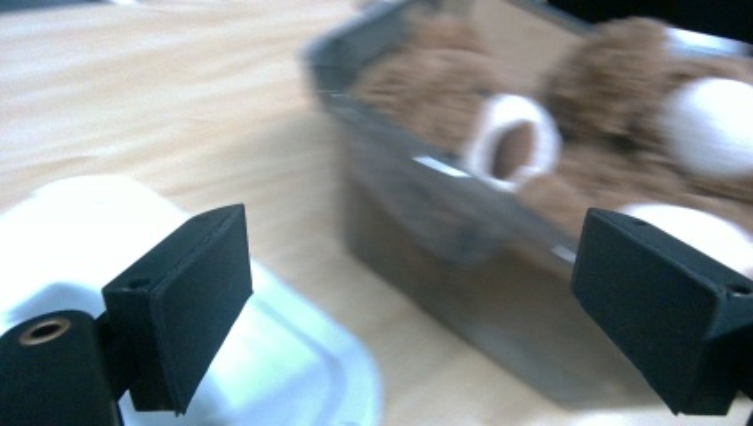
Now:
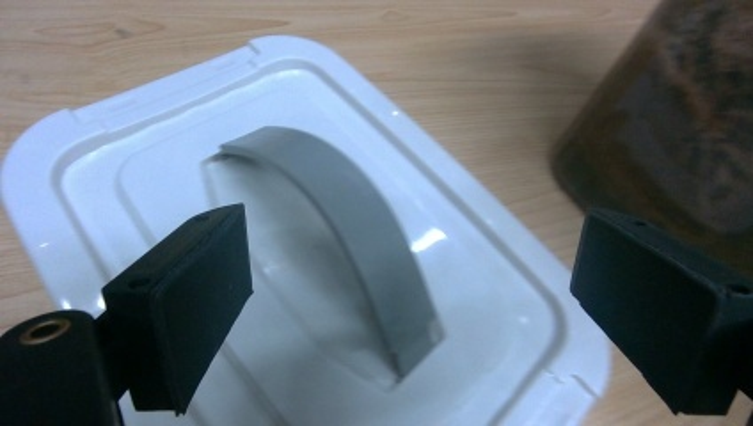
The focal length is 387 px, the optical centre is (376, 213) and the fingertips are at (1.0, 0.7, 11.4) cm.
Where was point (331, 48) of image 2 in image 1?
[127, 173]
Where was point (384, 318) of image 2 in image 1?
out of view
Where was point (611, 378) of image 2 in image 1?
[383, 416]
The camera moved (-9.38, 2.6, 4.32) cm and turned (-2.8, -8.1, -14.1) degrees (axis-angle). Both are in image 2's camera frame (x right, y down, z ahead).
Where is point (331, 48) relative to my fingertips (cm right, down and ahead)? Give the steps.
In image 1: (127, 173)
Lens distortion: small
Without the rotation = (127, 173) rotated by (2.8, 8.1, 14.1) degrees = (214, 108)
Disparity in x = 214 − 331 = -117 px
Pixels from centre = 214 − 376 = -162 px
Depth = (focal length × move right − pixels from centre × move ahead) / disparity = (387 × (-9.38) − (-162) × 4.32) / (-117) = (-3630.06 − (-699.84)) / (-117) = -2930.22 / (-117) = 25.0 cm
Right of the camera = (x − centre x) × depth / focal length = (331 − 376) × 25.0 / 387 = -2.9 cm
Down from the camera = (y − centre y) × depth / focal length = (48 − 213) × 25.0 / 387 = -10.7 cm
From the fingertips = (right, down, depth) − fingertips = (-2.9, -10.7, 25.0) − (1.0, 0.7, 11.4) = (-3.9, -11.4, 13.6) cm
Is that point where the fingertips would close? no
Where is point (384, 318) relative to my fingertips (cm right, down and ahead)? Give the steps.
In image 1: out of view, so can't triangulate
Depth ≈ 13.4 cm
Right of the camera = (x − centre x) × depth / focal length = (384 − 376) × 13.4 / 387 = 0.3 cm
Down from the camera = (y − centre y) × depth / focal length = (318 − 213) × 13.4 / 387 = 3.6 cm
From the fingertips = (right, down, depth) − fingertips = (0.3, 3.6, 13.4) − (1.0, 0.7, 11.4) = (-0.7, 2.9, 2.0) cm
Is that point where the fingertips would close? no
